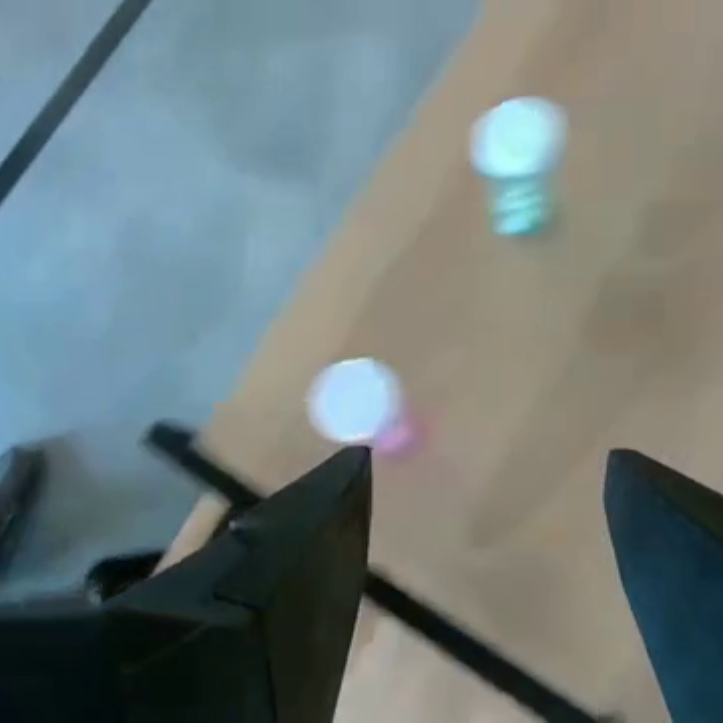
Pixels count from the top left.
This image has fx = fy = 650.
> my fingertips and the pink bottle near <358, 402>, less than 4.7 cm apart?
No.
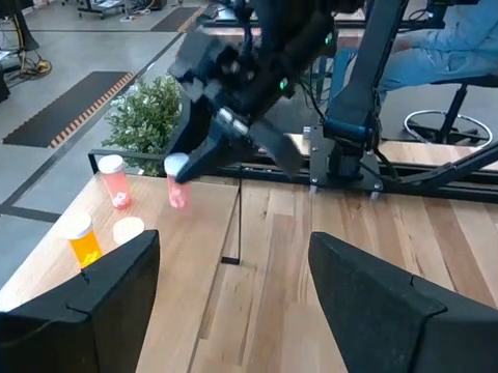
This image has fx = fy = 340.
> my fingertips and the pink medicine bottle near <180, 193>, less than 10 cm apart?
No.
